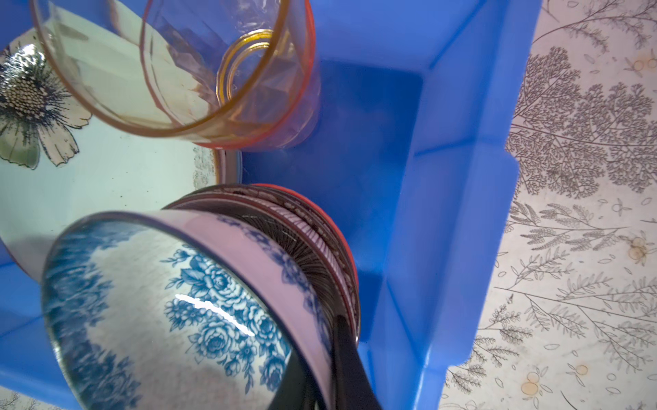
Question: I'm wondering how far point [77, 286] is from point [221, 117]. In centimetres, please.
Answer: 8.7

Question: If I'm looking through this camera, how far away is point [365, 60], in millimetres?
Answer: 176

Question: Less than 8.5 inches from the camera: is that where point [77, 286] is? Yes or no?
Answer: yes

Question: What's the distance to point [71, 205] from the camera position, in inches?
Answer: 7.5

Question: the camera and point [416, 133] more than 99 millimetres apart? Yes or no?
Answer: yes

